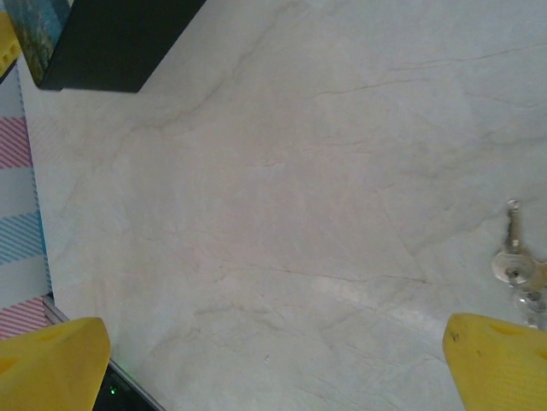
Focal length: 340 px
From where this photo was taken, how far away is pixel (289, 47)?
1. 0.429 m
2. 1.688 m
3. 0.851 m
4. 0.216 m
4. 0.216 m
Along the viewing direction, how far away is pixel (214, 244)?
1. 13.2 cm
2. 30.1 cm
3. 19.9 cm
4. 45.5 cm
2. 30.1 cm
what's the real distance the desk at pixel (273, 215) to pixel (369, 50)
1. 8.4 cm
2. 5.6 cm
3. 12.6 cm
3. 12.6 cm
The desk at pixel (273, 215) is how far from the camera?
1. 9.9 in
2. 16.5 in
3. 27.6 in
1. 9.9 in
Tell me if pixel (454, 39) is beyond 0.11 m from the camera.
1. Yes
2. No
1. Yes
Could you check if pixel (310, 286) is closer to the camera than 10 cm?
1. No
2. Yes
1. No
